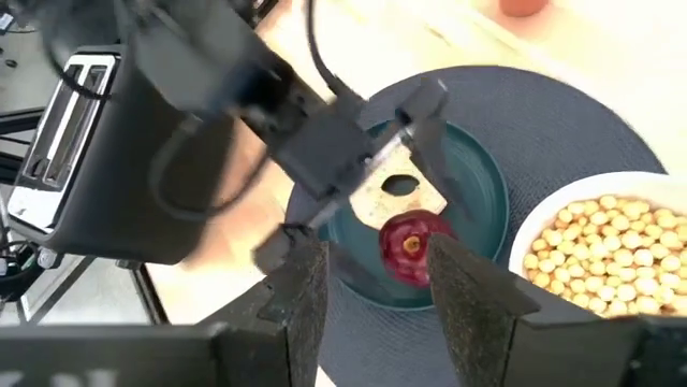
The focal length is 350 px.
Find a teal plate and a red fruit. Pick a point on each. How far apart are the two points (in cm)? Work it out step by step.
Teal plate: at (470, 162), depth ≈ 34.8 cm
Red fruit: at (406, 230), depth ≈ 29.2 cm
Offset in the image plane ≈ 9.7 cm
Depth offset = 34.8 - 29.2 = 5.6 cm
Straight-line distance = √(offset in the image plane² + depth offset²) = √(9.7² + 5.6²) = 11.2 cm
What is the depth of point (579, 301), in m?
0.26
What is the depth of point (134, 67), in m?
0.37
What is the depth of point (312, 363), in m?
0.08
